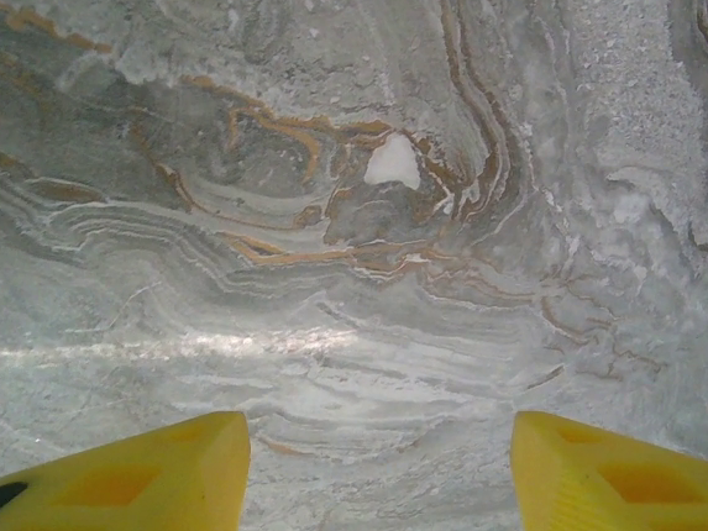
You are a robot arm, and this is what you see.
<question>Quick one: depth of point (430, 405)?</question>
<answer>around 8.3 inches</answer>
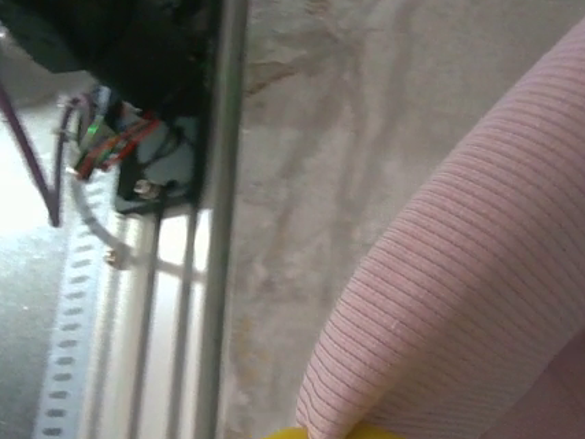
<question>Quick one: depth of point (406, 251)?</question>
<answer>around 3.2 inches</answer>
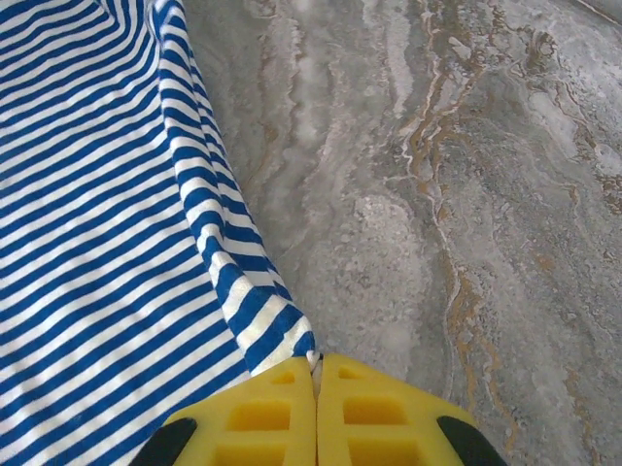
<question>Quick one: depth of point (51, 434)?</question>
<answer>around 5.6 inches</answer>
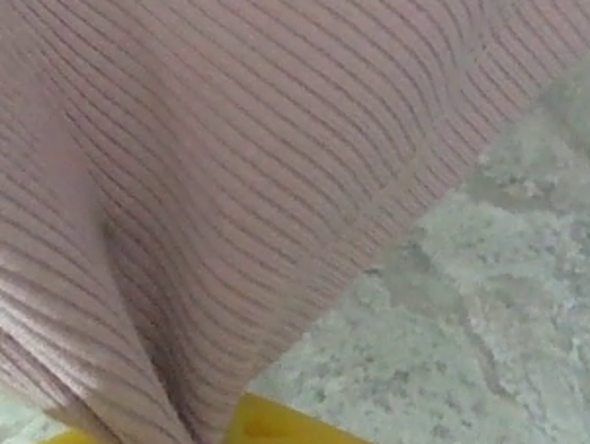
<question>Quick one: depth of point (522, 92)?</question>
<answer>around 4.0 inches</answer>
